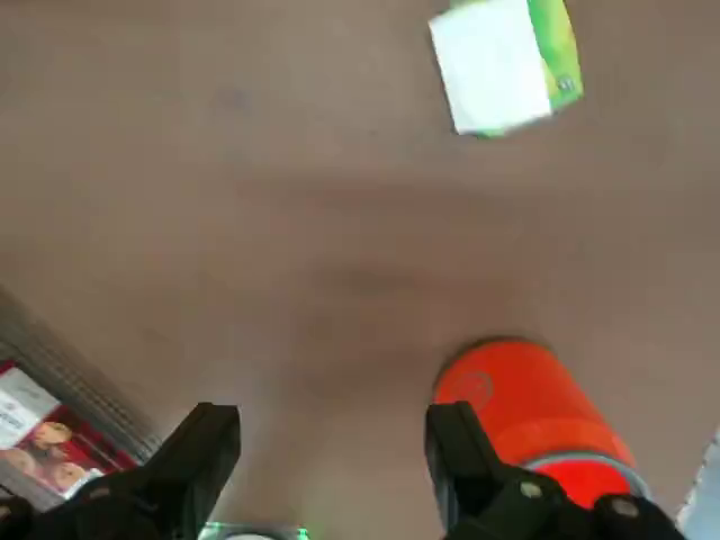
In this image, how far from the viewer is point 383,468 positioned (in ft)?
2.077

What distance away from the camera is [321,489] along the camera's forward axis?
0.647m

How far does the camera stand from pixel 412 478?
63.9 centimetres

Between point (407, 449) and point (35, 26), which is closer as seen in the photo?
point (35, 26)

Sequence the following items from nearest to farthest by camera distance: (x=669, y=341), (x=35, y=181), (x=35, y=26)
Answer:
(x=35, y=26)
(x=35, y=181)
(x=669, y=341)

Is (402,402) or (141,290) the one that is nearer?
(141,290)

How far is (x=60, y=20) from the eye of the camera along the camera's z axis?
446mm

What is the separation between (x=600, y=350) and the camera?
1.882 feet

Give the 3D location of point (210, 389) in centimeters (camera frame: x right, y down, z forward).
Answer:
(-20.8, 15.7, 59.0)

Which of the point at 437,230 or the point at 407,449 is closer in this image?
the point at 437,230

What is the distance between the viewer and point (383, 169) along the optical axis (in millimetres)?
497

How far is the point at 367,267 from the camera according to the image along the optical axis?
0.534 metres

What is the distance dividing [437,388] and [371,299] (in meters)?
0.152

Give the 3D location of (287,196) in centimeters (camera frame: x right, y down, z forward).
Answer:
(-8.8, -9.1, 50.6)

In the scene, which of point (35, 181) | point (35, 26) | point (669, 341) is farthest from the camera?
point (669, 341)

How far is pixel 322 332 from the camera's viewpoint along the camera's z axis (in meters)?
0.563

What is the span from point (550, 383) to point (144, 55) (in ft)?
1.824

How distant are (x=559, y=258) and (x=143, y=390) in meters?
0.574

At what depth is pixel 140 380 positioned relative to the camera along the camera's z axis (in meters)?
0.586

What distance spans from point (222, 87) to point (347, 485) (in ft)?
1.840

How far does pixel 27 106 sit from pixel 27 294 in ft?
0.750

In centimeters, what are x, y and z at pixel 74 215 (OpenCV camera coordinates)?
(-34.2, -7.0, 51.2)

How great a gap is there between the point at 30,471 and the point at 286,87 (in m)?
0.582
